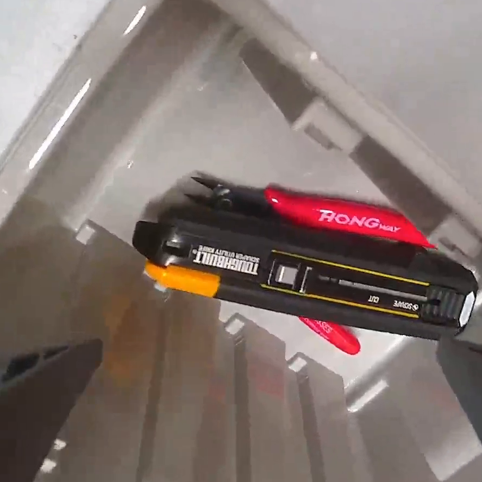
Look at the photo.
Would you mind estimating how wide the black Toughbuilt utility knife located at (306, 281) is in centimeters?

3.9

Along its longest axis, how long is the black Toughbuilt utility knife located at (306, 281) in centimeters?

16.2

How far is the black Toughbuilt utility knife located at (306, 281) from where the picture was taken in centimeters?

23.0

